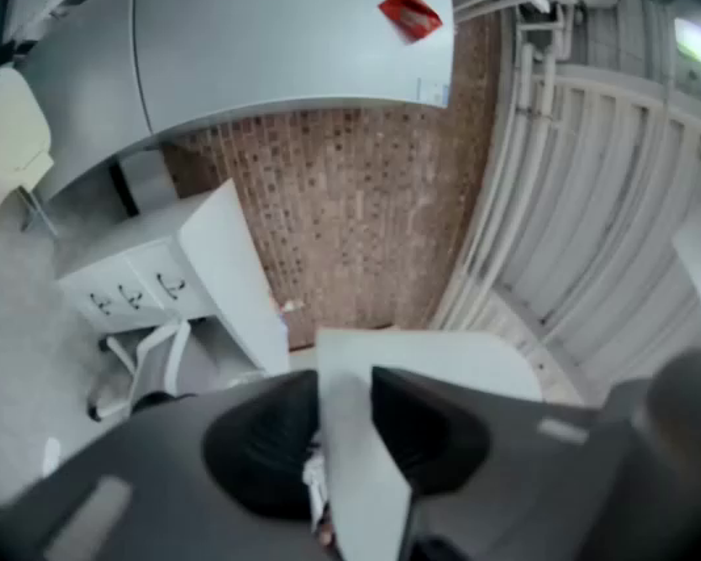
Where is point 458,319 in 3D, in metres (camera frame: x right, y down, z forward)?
(1.239, 0.458, 2.105)

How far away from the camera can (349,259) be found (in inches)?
59.53

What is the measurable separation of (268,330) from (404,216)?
3.946 feet

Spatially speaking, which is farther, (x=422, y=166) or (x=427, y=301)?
(x=427, y=301)

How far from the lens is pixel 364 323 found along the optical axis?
217.0 cm

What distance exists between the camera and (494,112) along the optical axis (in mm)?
977

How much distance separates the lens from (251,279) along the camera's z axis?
0.94 metres

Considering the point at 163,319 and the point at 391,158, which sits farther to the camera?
the point at 391,158

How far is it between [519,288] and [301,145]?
7.110 ft

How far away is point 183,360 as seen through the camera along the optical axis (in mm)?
655

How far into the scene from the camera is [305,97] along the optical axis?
37.1cm

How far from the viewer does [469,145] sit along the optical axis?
1.12 m

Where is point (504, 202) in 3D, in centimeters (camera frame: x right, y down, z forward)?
(115.3, -56.3, 120.3)

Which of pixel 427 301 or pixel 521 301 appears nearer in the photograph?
pixel 521 301

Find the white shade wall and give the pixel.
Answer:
(362, 474)

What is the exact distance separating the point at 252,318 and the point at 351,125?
112.2 cm

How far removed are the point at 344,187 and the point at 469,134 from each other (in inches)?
38.67

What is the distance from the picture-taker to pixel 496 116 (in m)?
1.00
